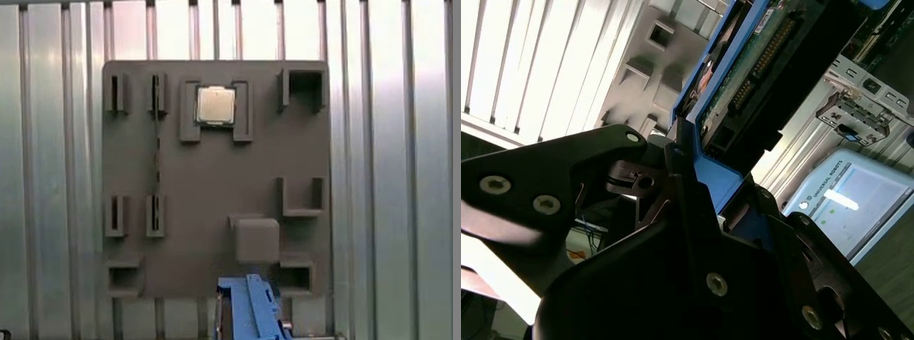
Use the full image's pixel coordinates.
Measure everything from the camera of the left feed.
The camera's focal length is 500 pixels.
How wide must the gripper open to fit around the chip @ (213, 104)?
roughly 33mm

